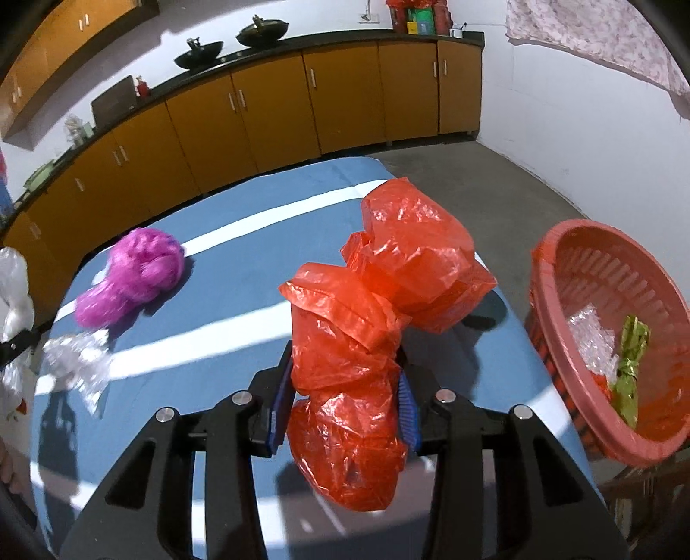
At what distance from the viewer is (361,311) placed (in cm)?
8.9

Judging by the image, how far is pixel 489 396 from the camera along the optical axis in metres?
0.119

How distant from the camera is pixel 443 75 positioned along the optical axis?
115.1 cm

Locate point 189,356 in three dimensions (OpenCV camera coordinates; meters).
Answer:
(-0.114, 0.055, 0.163)

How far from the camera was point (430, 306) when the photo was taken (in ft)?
0.313

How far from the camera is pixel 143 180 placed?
111.4cm

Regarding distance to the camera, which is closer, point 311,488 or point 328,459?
point 328,459

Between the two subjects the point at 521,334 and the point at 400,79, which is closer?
the point at 521,334

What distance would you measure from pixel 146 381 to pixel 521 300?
0.908 metres

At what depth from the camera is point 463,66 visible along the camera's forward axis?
3.648 feet

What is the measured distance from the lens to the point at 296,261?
0.213 meters

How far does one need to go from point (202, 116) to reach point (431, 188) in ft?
4.016

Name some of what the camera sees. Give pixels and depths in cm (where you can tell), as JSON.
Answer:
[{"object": "crumpled red plastic bag", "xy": [380, 310], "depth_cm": 9.1}, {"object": "green wrapper", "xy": [629, 365]}, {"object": "red plastic basket", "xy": [556, 310], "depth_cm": 14.5}, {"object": "clear wrapper", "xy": [593, 340]}, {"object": "pink plastic bag", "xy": [134, 275], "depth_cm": 18.4}]

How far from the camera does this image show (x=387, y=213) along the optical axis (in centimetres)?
10.0

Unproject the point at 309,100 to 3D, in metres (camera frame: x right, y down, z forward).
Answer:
(-0.191, -0.942, 1.149)

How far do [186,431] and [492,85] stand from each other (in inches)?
76.17

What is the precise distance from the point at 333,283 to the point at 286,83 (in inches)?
55.50

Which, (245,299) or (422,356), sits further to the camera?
(245,299)
